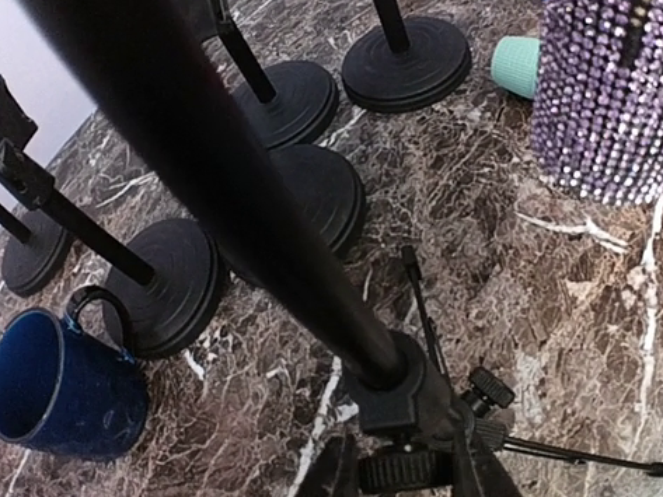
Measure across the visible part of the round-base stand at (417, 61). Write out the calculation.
Actual size ≈ 10.5 cm
Endpoints: (344, 84), (469, 46)
Apparent size = sqrt((469 - 344)^2 + (84 - 46)^2) = 131 px
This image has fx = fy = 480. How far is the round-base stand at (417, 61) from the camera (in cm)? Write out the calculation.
Depth = focal length * actual size / apparent size = 480 * 10.5 / 131 = 38.5 cm
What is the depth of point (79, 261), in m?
0.37
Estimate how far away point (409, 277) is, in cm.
28.4
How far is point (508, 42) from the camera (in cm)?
32.0
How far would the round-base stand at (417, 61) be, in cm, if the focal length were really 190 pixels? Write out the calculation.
Depth = focal length * actual size / apparent size = 190 * 10.5 / 131 = 15.2 cm
